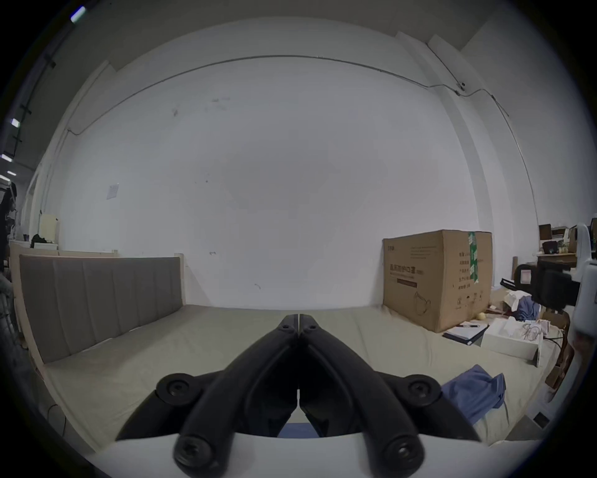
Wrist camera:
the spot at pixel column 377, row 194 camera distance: 1.3 metres.
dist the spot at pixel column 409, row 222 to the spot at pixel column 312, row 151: 1.0 metres.
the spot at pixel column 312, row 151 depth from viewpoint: 1.3 metres.
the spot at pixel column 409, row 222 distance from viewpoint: 1.3 metres.
